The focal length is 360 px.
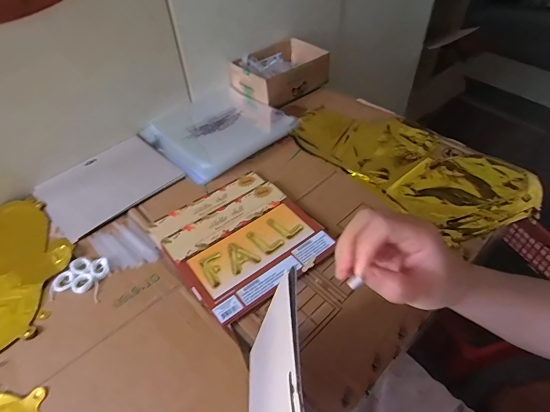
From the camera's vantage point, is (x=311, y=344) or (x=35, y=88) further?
(x=35, y=88)

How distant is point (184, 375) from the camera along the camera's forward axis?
404 millimetres

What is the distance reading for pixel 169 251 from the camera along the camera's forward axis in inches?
20.04

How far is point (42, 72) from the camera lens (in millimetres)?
590

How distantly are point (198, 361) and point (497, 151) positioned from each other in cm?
272.6

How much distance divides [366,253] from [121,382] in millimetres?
328

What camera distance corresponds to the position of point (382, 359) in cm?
42.1

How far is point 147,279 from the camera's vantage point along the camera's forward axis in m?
0.490

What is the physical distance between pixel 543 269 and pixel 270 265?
81.5 centimetres

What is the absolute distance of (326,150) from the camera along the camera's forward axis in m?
0.665

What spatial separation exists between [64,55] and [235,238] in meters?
0.429

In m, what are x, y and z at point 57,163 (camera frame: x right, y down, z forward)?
(-0.396, -0.077, 0.653)

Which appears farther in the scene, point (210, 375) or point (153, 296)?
point (153, 296)

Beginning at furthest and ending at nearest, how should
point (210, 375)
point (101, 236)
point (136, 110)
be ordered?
point (136, 110) → point (101, 236) → point (210, 375)

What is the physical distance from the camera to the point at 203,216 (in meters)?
0.554

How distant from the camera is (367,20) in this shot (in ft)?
4.048

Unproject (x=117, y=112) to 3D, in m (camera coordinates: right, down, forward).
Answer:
(-0.301, -0.180, 0.687)

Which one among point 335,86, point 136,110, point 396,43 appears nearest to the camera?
point 136,110

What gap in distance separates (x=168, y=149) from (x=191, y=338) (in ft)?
1.255

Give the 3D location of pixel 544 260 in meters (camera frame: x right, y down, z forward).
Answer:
(0.691, 0.139, 0.922)

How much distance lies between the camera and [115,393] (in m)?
0.396

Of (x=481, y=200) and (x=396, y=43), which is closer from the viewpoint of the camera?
(x=481, y=200)

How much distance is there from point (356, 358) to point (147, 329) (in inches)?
10.01
